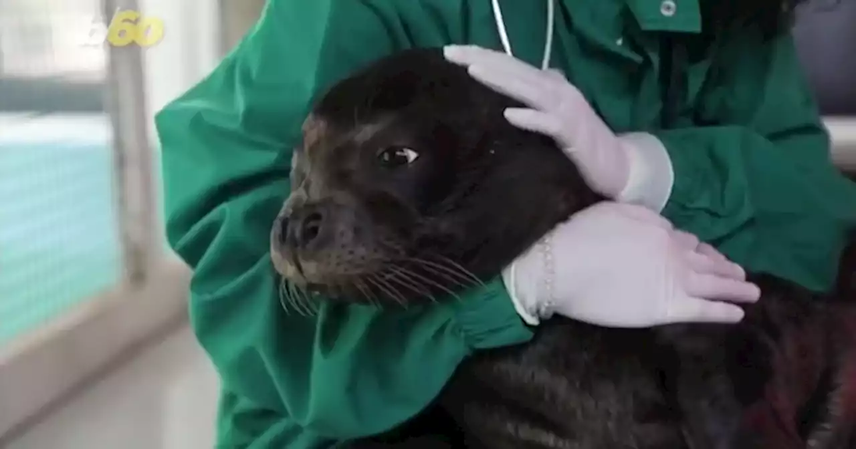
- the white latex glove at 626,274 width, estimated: 0.1 meters.
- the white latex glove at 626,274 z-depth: 1.4 meters.
